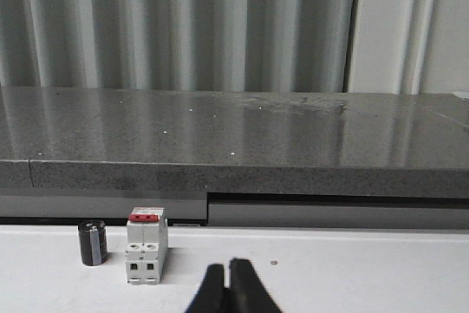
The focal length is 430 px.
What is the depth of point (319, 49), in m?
1.100
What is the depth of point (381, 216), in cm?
57.8
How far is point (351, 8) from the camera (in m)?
1.051
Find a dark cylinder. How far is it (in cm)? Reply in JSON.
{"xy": [91, 229], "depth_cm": 47.7}
